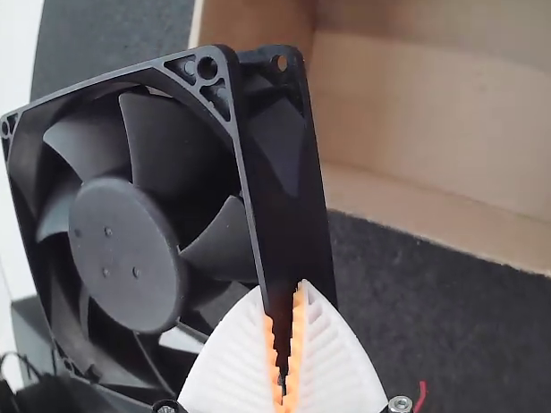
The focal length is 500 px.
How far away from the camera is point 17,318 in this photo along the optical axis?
1.553 ft

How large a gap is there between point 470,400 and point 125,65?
35.1 centimetres

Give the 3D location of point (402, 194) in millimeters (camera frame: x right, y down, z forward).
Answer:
(61, -6, 231)

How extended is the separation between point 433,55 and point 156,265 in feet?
0.563

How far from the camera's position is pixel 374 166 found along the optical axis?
0.257m

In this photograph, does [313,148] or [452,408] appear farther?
[452,408]

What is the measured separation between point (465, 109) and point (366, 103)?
56mm

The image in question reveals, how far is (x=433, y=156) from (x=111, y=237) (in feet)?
0.530

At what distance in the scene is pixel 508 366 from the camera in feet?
0.728

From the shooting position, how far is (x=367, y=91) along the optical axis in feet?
0.829

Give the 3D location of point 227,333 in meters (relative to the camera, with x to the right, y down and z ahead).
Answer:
(-0.012, 0.032, 0.121)

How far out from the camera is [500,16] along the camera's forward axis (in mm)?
202

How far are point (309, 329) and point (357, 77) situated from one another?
0.170 metres

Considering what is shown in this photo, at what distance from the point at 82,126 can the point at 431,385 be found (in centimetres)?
22.3

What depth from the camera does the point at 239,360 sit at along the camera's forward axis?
4.53 inches

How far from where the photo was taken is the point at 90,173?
15.1 centimetres

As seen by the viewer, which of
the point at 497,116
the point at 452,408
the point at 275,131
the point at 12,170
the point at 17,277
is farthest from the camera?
the point at 17,277

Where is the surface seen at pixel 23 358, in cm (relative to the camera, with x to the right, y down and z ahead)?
(-29.1, 17.3, 47.2)

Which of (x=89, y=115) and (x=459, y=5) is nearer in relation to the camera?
(x=89, y=115)

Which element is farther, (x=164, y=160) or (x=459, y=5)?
(x=459, y=5)

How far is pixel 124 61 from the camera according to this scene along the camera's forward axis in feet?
1.224

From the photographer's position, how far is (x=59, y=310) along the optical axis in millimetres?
188

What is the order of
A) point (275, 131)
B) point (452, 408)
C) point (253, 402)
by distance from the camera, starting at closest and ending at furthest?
1. point (253, 402)
2. point (275, 131)
3. point (452, 408)
